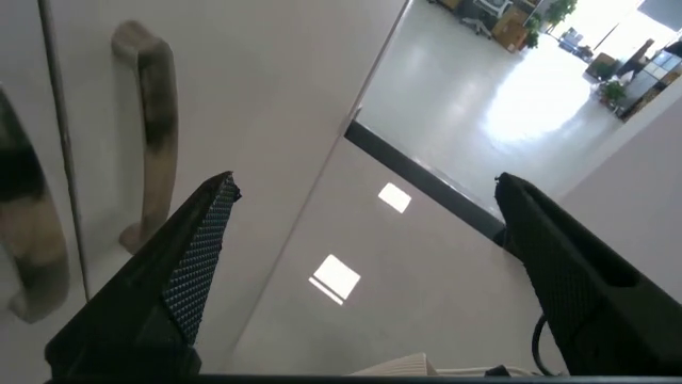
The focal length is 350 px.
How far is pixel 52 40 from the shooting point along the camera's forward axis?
0.320 feet

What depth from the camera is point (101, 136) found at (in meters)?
0.13

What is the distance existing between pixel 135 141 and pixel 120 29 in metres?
0.05

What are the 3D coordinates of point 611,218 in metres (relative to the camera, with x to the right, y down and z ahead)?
(0.950, 0.074, 1.202)

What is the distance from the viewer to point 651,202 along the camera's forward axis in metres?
1.12

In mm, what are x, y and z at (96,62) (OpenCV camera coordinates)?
(-79, -44, 112)

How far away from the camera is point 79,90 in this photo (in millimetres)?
112

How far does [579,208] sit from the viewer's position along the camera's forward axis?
125.5 cm

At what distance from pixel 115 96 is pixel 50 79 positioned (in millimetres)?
23

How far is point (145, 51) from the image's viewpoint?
0.12 m

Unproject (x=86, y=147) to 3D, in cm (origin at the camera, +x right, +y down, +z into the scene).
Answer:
(-9.3, -1.8, 12.8)

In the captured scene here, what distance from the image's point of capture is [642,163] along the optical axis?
1108mm

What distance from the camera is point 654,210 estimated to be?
1119 millimetres

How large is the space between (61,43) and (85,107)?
2.3 cm

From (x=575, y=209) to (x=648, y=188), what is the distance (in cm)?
21.3

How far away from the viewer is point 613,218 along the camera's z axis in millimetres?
1198
